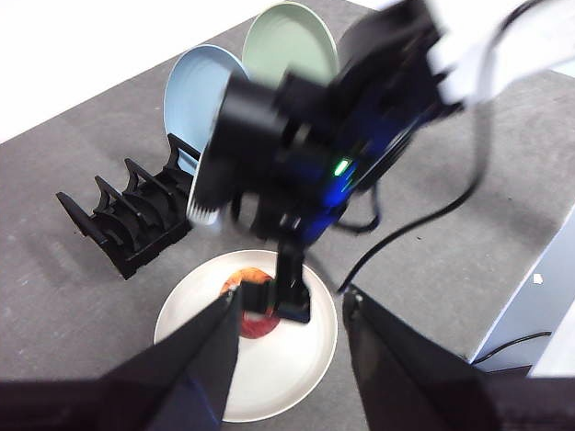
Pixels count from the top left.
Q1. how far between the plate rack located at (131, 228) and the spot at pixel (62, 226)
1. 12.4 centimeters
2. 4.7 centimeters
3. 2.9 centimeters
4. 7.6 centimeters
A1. 1

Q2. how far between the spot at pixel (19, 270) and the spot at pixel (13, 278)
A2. 1.3 centimeters

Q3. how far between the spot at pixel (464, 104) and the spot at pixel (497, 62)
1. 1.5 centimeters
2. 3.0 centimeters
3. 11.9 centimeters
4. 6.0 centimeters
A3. 2

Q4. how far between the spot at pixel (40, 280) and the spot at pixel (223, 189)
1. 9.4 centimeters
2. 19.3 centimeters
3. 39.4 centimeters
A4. 3

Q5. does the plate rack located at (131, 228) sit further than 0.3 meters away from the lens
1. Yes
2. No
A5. 1

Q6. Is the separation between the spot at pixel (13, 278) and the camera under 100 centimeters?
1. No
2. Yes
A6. 2

